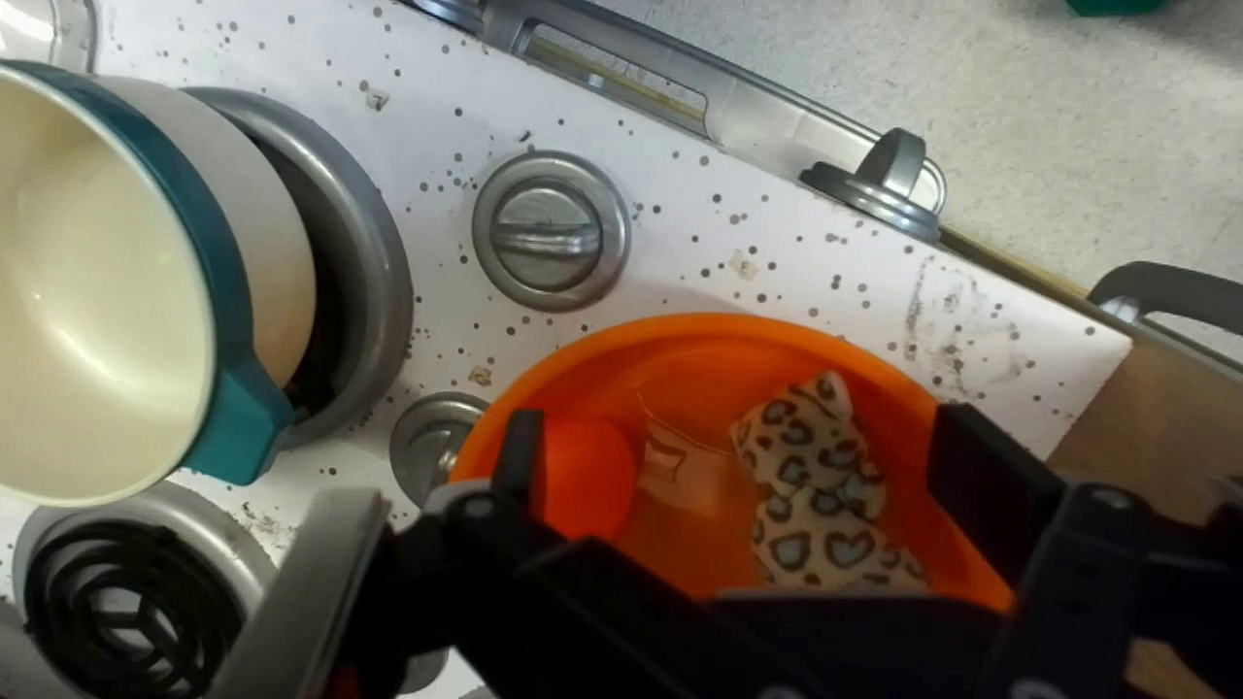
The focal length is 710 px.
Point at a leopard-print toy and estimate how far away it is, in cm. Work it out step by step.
Pixel: (816, 485)
Edge pixels: (752, 532), (884, 476)
Apparent size = sqrt((884 - 752)**2 + (532 - 476)**2) = 143 px
Physical size ~ 4.0 cm
Distance = focal length * physical size / apparent size = 710 * 4.0 / 143 = 19.9 cm
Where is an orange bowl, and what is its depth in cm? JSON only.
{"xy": [680, 364], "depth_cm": 22.3}
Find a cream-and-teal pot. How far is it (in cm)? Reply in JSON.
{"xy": [106, 273], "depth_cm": 24.9}
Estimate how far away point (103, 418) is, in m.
0.24
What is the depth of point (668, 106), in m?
0.35
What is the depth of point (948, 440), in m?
0.15
